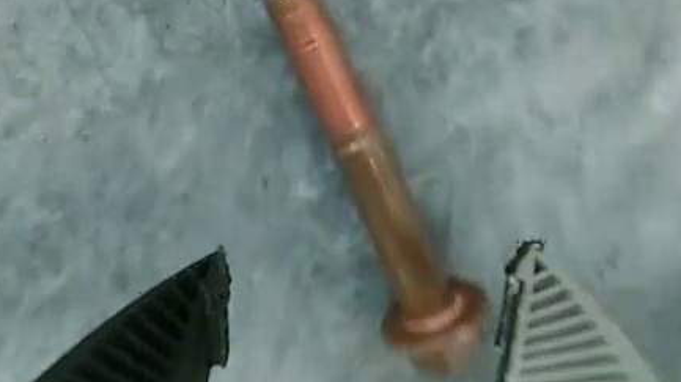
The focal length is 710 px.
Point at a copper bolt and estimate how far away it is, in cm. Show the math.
Location: (367, 161)
Edges: (266, 0), (459, 361)
Size in the image = sqrt((459 - 266)^2 + (361 - 0)^2) = 409 px
True size ≈ 7.7 cm
Distance = focal length * true size / size in the image = 710 * 7.7 / 409 = 13.4 cm
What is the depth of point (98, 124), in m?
0.137
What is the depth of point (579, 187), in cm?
13.5
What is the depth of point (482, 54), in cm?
12.8
